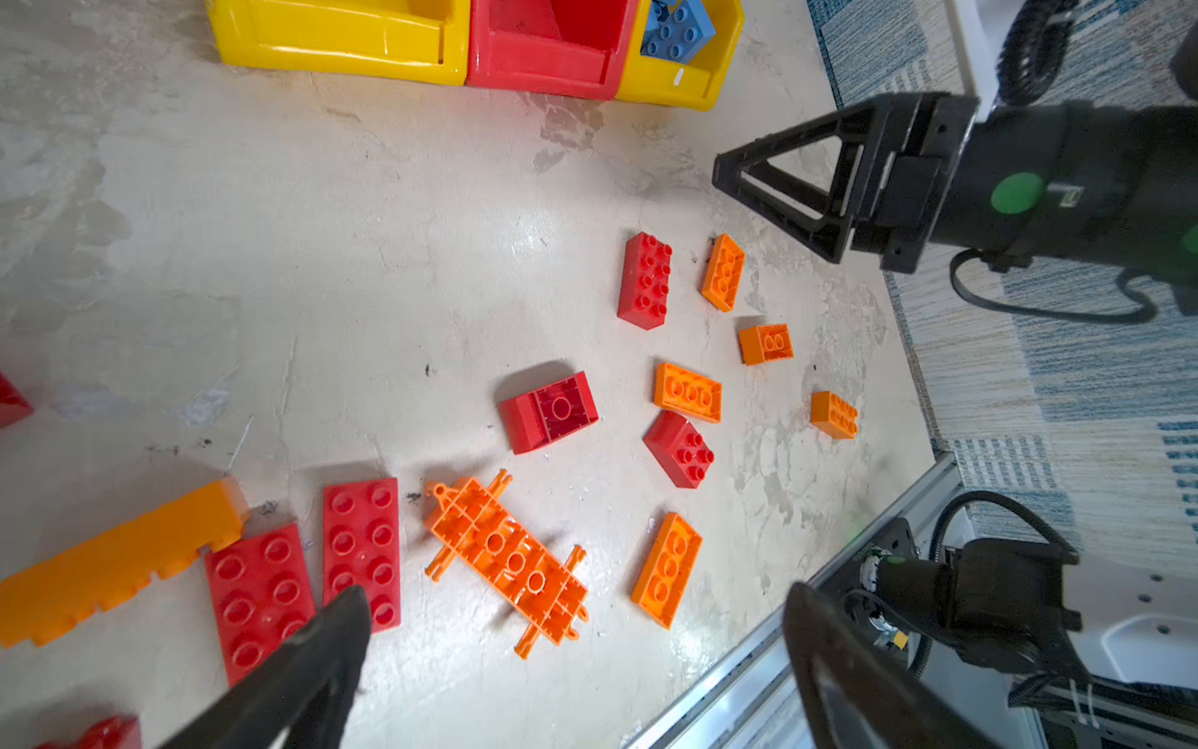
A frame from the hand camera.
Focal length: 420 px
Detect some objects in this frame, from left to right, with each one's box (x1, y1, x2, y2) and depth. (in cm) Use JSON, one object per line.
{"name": "red toy brick", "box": [205, 523, 315, 687], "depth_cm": 17.2}
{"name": "yellow plastic bin", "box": [207, 0, 470, 86], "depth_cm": 22.5}
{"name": "red toy brick", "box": [323, 478, 401, 632], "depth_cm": 19.4}
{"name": "orange toy brick", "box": [425, 470, 588, 659], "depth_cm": 21.6}
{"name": "red plastic bin", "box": [466, 0, 638, 100], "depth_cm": 27.5}
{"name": "red toy brick", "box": [498, 372, 599, 454], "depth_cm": 24.9}
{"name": "yellow plastic bin", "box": [616, 0, 744, 110], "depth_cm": 35.0}
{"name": "red toy brick", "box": [618, 232, 672, 330], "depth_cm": 31.5}
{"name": "orange toy brick", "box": [632, 512, 703, 629], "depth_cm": 28.8}
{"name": "blue toy brick", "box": [641, 0, 716, 64], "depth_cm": 34.8}
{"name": "red toy brick", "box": [644, 410, 714, 489], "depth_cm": 30.4}
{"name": "orange toy brick", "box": [654, 363, 722, 423], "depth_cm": 32.6}
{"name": "orange toy brick", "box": [701, 234, 746, 313], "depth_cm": 38.0}
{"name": "orange toy brick", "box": [739, 324, 794, 366], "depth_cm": 37.2}
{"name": "orange toy brick", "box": [811, 391, 859, 439], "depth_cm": 41.6}

